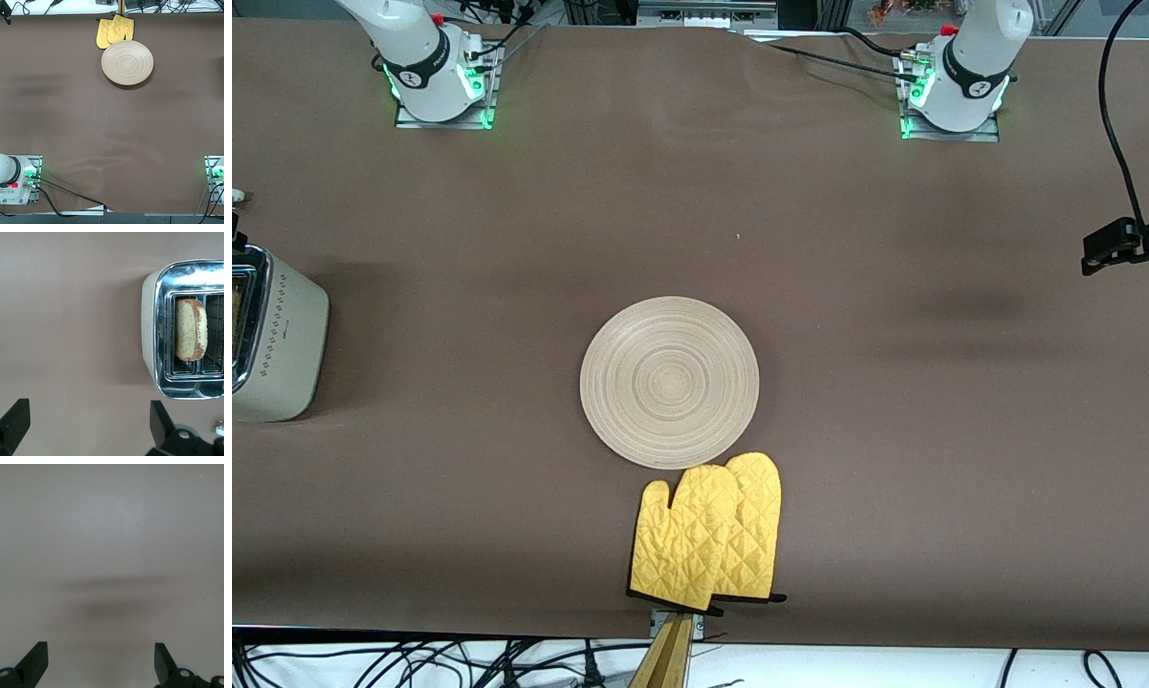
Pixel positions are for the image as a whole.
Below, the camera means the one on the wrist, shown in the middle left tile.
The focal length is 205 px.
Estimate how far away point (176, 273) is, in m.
0.339
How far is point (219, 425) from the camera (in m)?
0.577
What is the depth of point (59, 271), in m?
0.517
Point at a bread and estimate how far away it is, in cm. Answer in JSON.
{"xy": [191, 329], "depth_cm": 33.0}
